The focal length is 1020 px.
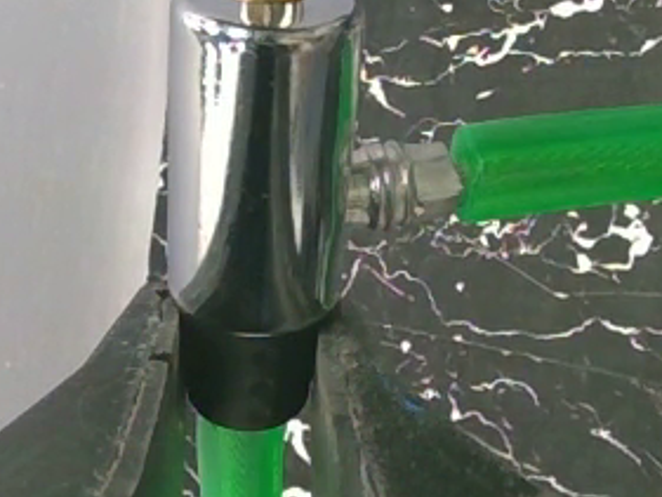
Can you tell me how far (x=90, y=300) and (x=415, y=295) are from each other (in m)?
0.289

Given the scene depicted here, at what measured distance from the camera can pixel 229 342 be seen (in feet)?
0.405

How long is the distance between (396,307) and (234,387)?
1.477ft

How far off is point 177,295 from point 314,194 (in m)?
0.022

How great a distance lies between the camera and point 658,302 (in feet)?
1.531

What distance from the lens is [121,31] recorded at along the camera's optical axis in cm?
74.6

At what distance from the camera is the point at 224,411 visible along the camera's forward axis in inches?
5.07

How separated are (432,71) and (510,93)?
0.056 m

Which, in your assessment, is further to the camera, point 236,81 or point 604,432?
point 604,432

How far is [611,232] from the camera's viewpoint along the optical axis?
486 mm

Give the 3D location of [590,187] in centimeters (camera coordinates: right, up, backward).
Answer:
(3.2, 0.8, -12.9)

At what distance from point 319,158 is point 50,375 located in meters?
0.666

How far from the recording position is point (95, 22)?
2.396 feet

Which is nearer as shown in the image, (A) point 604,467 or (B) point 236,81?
(B) point 236,81

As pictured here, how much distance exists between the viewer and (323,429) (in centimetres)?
10.1

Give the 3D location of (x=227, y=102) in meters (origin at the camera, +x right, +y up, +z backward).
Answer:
(-0.011, 0.015, -0.106)

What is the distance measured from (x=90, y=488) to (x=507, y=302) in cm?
45.9

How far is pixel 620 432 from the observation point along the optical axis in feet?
1.557

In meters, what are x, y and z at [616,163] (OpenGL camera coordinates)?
(0.035, 0.011, -0.128)

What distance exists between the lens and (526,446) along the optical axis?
50.9 centimetres
